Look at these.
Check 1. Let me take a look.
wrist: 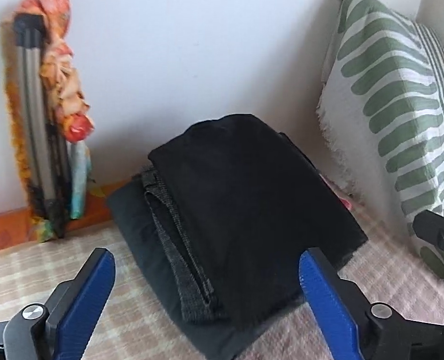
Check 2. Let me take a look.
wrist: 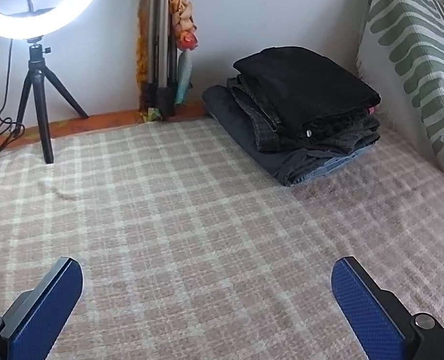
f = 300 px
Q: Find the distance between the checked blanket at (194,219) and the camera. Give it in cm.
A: 35.6
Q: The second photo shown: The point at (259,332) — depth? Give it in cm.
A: 25.5
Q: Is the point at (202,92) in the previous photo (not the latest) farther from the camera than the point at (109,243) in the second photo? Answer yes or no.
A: yes
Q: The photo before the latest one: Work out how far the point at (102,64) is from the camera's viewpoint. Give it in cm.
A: 32.0
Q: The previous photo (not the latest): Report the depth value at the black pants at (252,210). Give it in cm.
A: 29.0
